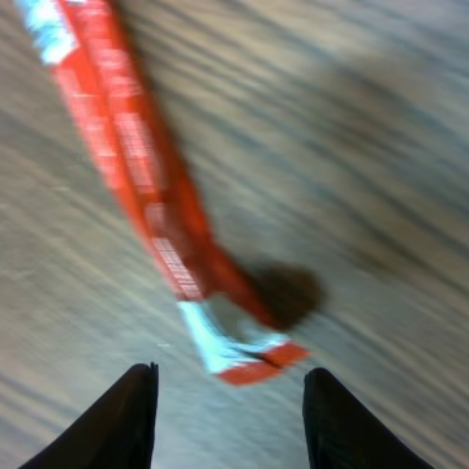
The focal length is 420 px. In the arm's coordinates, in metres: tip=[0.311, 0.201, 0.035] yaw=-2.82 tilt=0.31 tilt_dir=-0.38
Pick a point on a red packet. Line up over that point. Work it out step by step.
Red packet: pixel (246, 352)
Where the gripper would land: (252, 342)
Offset right in the image ≈ -0.002 m
Offset up in the image ≈ -0.003 m
Image right, in the arm's axes = (cos(yaw), sin(yaw)) = (cos(-2.82), sin(-2.82)) = (-0.949, -0.316)
Image up, in the arm's axes = (-sin(yaw), cos(yaw)) = (0.316, -0.949)
Move = offset right × image right + offset up × image up = -0.002 × (-0.949, -0.316) + (-0.003) × (0.316, -0.949) = (0.001, 0.003) m
Goal = tip + move = (0.311, 0.201) + (0.001, 0.003) = (0.312, 0.204) m
Distance to move = √(0.001² + 0.003²) = 0.003 m
Lined up already (within 0.02 m)? 0.003 < 0.02, so yes
